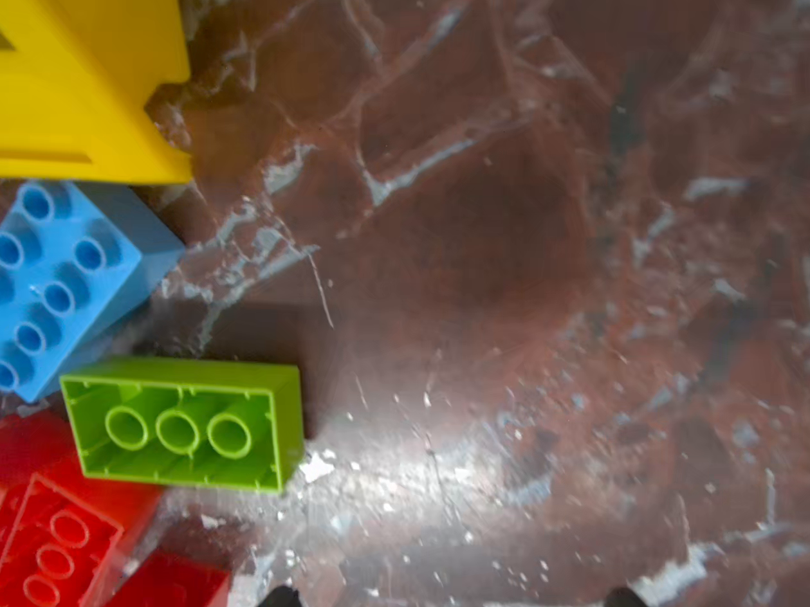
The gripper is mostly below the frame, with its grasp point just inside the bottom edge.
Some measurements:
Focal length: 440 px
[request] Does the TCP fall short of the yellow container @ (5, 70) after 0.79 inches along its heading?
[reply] Yes
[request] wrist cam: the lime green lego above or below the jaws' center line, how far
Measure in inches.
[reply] Shift 0.4 inches up to line up.
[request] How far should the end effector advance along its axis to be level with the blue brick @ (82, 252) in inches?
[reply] That'd be 2.1 inches.
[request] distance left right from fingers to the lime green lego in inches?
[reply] 3.4 inches to the left.
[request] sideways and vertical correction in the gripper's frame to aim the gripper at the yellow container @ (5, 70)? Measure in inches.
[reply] The sideways and vertical offset from the gripper's axis to the yellow container @ (5, 70) is 3.5 inches to the left and 3.8 inches up.
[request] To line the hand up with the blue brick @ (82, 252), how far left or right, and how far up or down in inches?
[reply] Correction is 3.9 inches to the left and 2.3 inches up.
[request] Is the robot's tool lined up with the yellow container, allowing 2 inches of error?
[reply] No
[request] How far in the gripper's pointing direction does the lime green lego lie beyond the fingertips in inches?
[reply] Roughly 2.0 inches.
